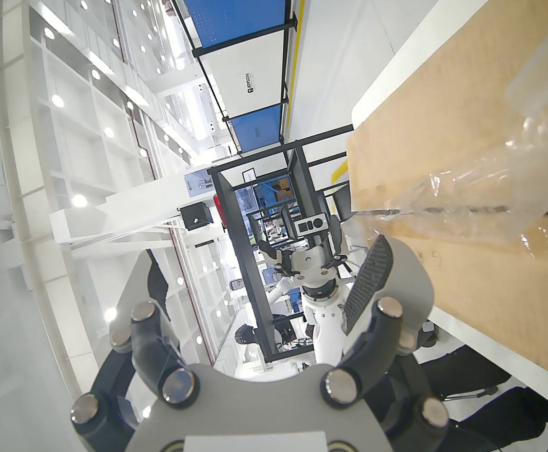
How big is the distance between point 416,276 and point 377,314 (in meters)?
0.022

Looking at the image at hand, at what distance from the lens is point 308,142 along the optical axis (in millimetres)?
843

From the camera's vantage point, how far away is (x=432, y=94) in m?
0.159

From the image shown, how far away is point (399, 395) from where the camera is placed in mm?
70

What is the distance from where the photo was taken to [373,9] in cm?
116.2

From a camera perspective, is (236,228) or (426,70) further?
(236,228)

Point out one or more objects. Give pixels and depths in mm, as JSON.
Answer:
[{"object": "box", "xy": [475, 140], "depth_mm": 129}]

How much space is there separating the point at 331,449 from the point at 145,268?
0.093 meters

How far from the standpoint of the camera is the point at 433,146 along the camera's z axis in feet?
0.546

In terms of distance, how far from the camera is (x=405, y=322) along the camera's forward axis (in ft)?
0.243

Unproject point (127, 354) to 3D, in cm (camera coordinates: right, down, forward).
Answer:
(-5.2, 4.6, 7.4)

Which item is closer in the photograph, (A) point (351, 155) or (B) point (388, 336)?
(B) point (388, 336)

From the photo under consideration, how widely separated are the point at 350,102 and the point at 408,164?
188.9cm

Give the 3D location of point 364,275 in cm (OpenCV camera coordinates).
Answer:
(3.9, 2.3, 9.5)

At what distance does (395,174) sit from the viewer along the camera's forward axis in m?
0.224

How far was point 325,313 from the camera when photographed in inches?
17.35

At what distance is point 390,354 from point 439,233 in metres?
0.167

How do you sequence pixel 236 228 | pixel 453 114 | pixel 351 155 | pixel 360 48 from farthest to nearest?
1. pixel 360 48
2. pixel 236 228
3. pixel 351 155
4. pixel 453 114
